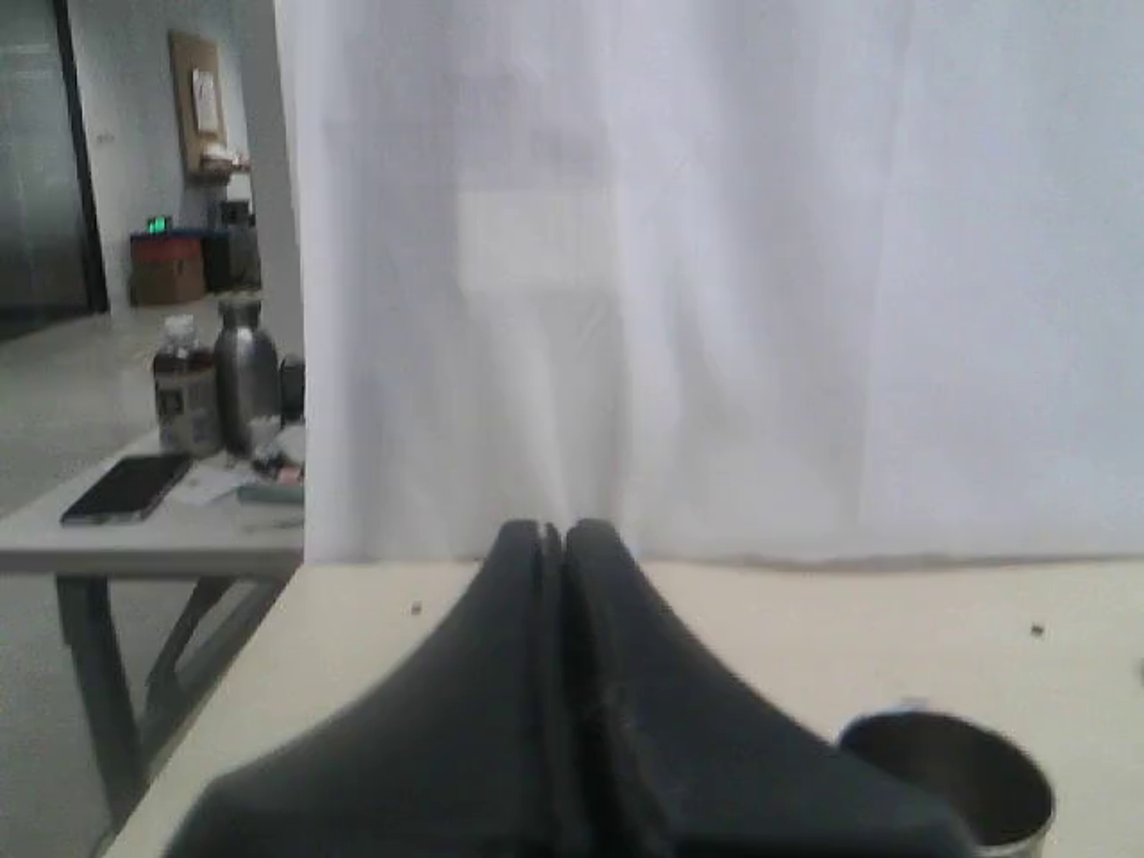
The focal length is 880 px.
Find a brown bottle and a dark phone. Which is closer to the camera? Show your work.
Brown bottle: pixel (181, 367), depth ≈ 102.9 cm
Dark phone: pixel (126, 496), depth ≈ 91.0 cm
Compare the depths: 91.0 < 102.9
Answer: dark phone
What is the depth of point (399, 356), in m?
0.678
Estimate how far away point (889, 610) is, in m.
0.639
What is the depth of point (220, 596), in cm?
105.2
